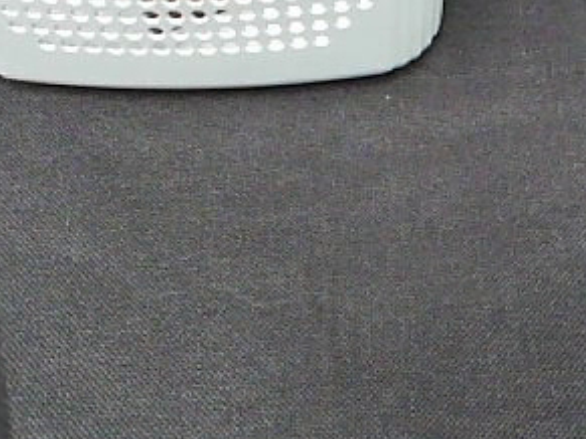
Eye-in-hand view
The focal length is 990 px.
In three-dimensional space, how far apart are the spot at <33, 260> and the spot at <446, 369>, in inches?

6.5 inches

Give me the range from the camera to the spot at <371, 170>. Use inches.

15.9 inches

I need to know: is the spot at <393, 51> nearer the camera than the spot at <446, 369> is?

nope

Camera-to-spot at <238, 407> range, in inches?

14.0 inches

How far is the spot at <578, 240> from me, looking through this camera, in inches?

14.7 inches

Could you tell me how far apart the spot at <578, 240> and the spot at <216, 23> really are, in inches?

6.5 inches

